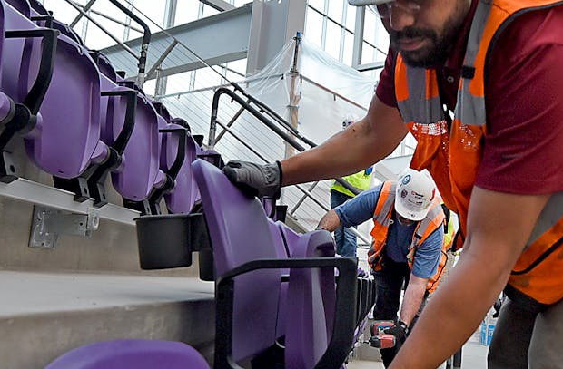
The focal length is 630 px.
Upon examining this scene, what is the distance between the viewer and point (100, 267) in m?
2.77

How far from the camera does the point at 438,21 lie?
1175mm

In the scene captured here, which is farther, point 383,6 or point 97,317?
point 383,6

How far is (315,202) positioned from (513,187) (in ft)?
17.5

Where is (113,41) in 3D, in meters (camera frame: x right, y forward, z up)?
(-1.68, 6.88, 1.48)

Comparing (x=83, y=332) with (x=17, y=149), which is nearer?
(x=83, y=332)

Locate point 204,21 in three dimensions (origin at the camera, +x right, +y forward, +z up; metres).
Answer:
(-0.88, 7.93, 1.98)

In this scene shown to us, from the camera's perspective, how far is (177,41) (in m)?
6.96

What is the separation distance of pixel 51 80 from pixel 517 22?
1660 mm

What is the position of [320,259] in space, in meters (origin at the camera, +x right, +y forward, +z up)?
(0.08, 1.28, -0.15)

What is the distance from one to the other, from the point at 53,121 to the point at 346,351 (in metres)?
1.54

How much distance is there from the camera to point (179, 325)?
1346mm

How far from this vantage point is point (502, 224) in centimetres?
103

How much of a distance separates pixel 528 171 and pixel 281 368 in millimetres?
1086

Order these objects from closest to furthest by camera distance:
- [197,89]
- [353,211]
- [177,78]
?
[353,211]
[197,89]
[177,78]

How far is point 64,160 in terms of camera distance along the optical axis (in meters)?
2.36

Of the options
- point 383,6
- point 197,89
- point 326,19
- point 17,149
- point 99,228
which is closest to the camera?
point 383,6

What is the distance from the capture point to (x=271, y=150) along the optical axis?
6449 mm

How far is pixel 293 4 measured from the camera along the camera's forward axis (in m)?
7.41

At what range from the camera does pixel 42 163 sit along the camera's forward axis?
7.46ft

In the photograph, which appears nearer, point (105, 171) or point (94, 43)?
point (105, 171)

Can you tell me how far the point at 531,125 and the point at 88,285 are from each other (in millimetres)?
1148

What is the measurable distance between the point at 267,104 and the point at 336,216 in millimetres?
3458
